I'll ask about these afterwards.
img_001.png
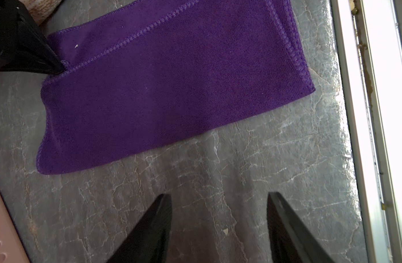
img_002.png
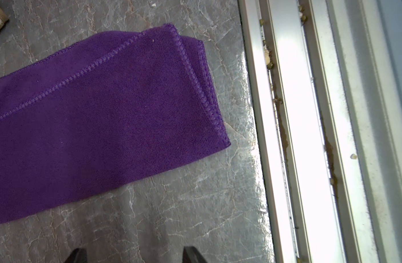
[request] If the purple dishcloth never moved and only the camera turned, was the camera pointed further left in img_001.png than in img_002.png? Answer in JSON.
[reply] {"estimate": "yes"}
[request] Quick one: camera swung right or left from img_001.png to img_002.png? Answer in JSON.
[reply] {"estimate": "right"}
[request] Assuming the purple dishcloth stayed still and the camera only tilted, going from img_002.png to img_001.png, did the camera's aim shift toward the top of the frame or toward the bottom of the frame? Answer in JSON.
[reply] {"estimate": "toward the bottom of the frame"}
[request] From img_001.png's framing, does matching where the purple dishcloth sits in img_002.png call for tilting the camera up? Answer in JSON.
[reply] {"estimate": "yes"}
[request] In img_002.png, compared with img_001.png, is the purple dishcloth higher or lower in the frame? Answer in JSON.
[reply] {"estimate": "lower"}
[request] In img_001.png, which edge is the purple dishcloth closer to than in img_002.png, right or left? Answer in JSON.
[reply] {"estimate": "right"}
